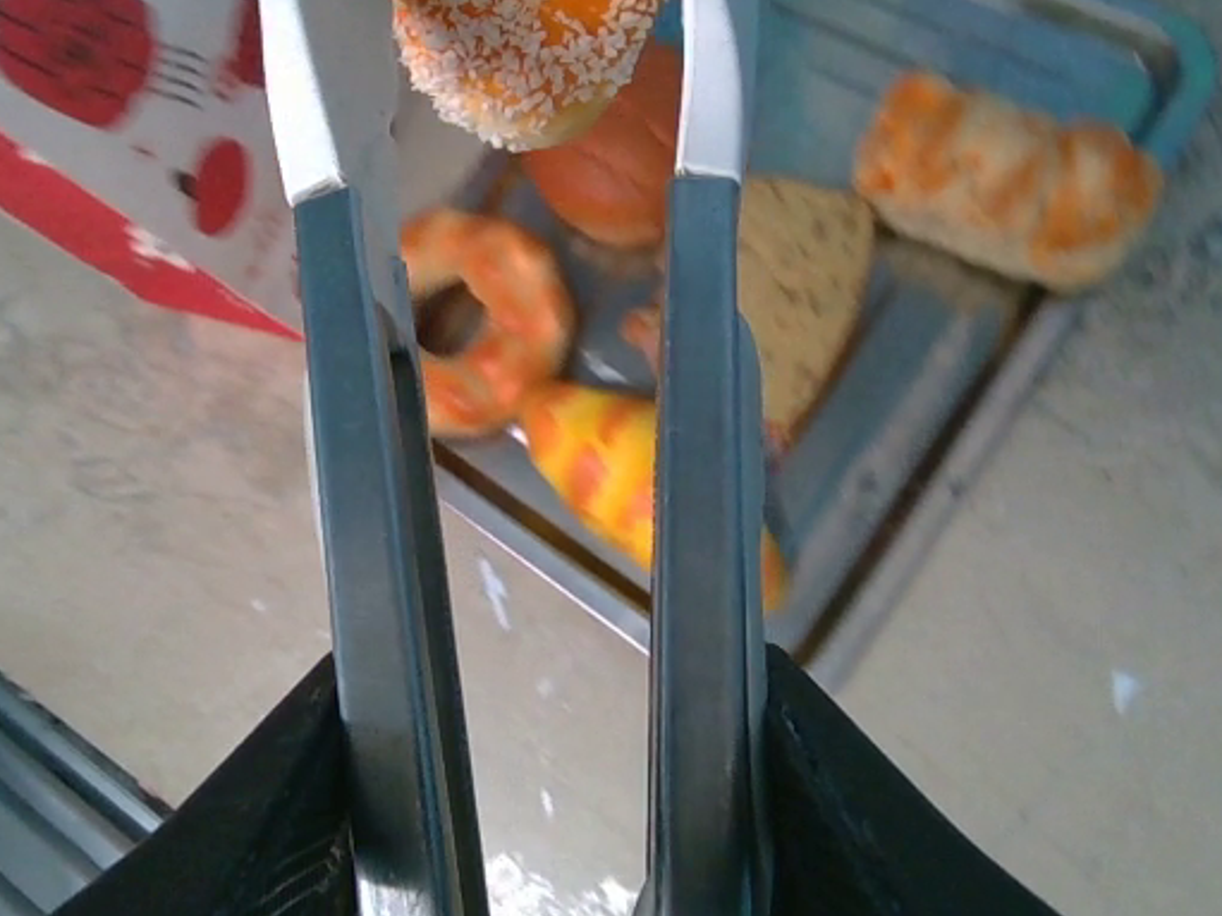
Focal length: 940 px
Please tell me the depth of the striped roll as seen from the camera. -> 351 mm
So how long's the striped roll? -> 108 mm
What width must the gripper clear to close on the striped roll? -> 61 mm
